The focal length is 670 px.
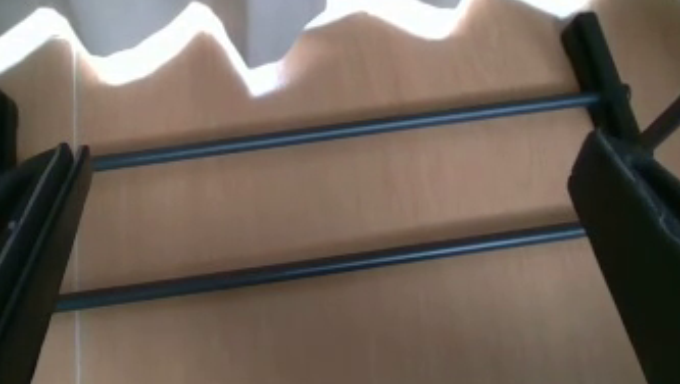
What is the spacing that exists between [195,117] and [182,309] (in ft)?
0.806

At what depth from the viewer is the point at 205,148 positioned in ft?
2.623

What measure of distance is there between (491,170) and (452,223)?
0.287ft

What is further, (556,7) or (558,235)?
(556,7)

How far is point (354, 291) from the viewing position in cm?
75.5

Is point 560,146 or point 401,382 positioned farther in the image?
point 560,146

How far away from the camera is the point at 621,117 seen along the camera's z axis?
830mm

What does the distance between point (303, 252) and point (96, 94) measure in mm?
340

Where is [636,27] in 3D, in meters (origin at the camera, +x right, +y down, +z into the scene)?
(0.396, -0.222, 0.927)

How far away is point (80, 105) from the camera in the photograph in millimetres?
826

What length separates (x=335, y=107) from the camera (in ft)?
2.783

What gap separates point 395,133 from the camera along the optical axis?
2.748 ft

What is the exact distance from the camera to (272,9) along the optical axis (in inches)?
29.26

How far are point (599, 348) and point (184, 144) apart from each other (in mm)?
530

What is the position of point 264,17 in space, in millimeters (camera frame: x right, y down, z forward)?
(-86, -198, 747)

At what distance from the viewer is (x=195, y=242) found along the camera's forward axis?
0.764 m

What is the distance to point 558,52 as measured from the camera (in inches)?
35.58

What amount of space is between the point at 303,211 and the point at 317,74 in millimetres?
193

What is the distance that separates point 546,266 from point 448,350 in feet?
0.500

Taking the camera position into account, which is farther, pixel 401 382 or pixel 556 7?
pixel 556 7

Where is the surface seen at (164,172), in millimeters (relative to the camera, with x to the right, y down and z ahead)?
(-214, -24, 795)
